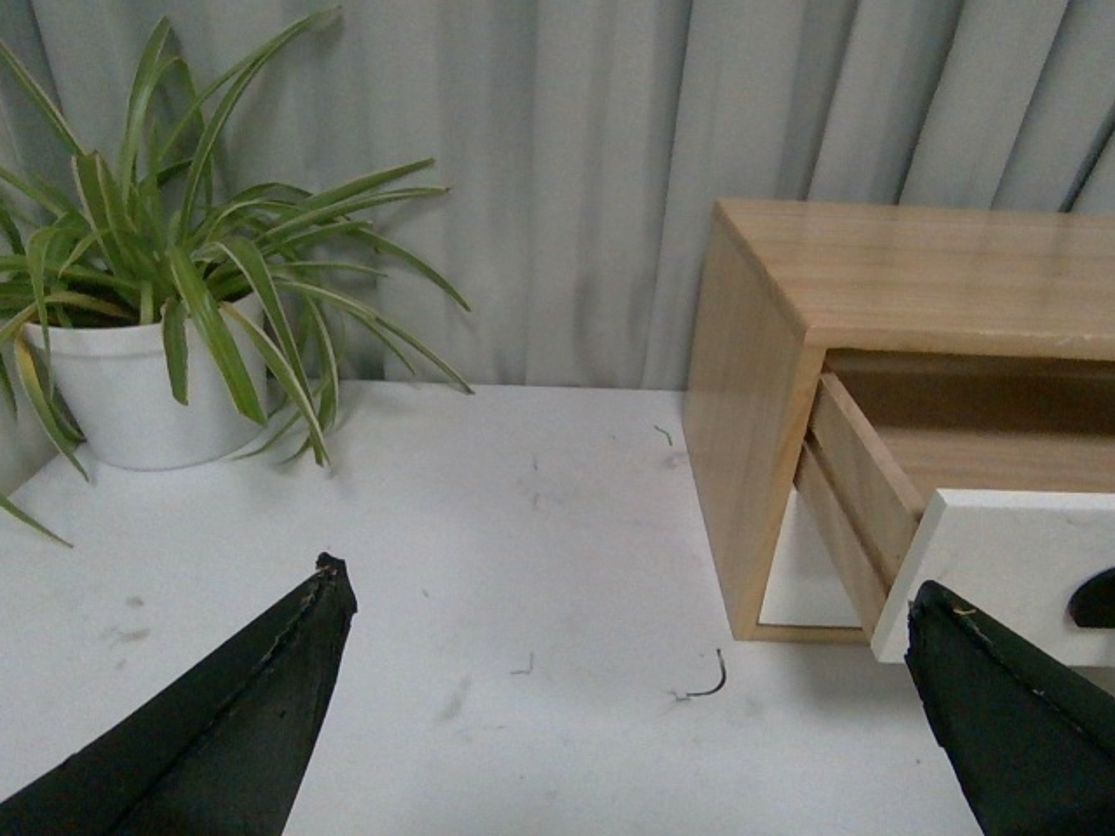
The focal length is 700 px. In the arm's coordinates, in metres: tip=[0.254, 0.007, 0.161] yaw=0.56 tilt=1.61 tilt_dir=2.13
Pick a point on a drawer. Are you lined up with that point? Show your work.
Drawer: at (962, 471)
Going straight down, the gripper lands: below the picture
Offset right in the picture ≈ 0.217 m
Offset up in the picture ≈ 0.242 m
Picture right, in the arm's axes = (cos(yaw), sin(yaw)) = (cos(0.56), sin(0.56)) = (0.847, 0.531)
Picture up, in the arm's axes = (-sin(yaw), cos(yaw)) = (-0.531, 0.847)
Move = offset right * picture right + offset up * picture up = 0.217 * (0.847, 0.531) + 0.242 * (-0.531, 0.847) = (0.055, 0.320) m
New position = tip + move = (0.254, 0.007) + (0.055, 0.320) = (0.309, 0.327) m
Distance to move = sqrt(0.055^2 + 0.320^2) = 0.325 m
Lined up (within 0.02 m)? 0.325 >= 0.02, so no
